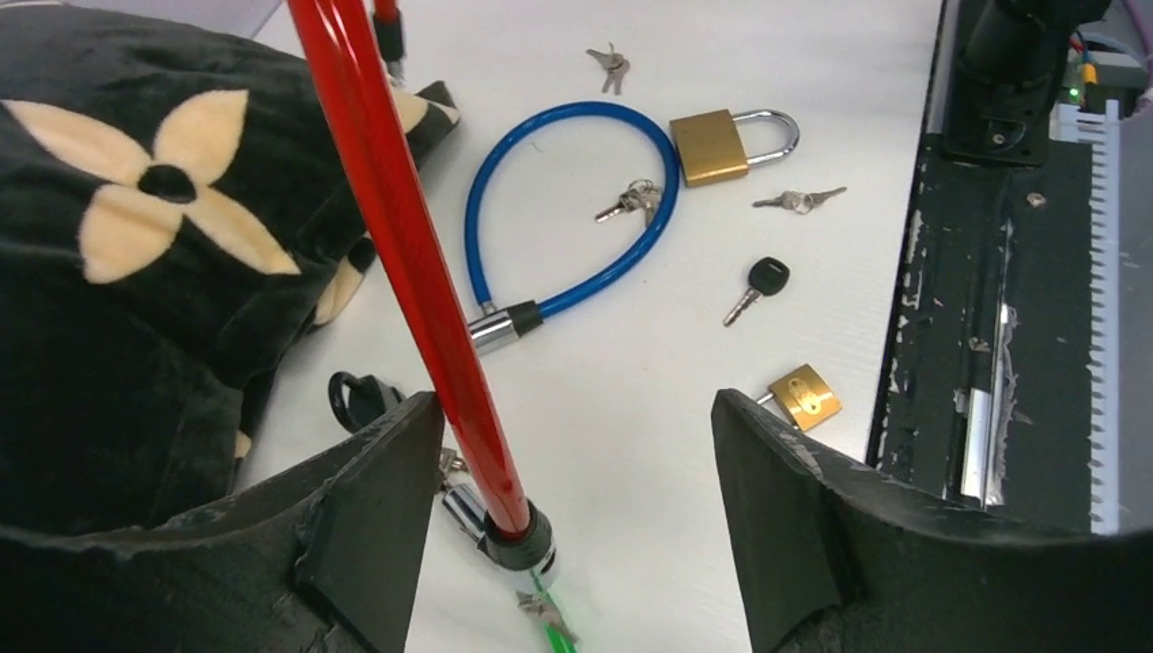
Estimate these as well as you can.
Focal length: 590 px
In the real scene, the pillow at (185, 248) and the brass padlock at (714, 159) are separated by 378mm, point to point.
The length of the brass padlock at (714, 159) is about 103mm.
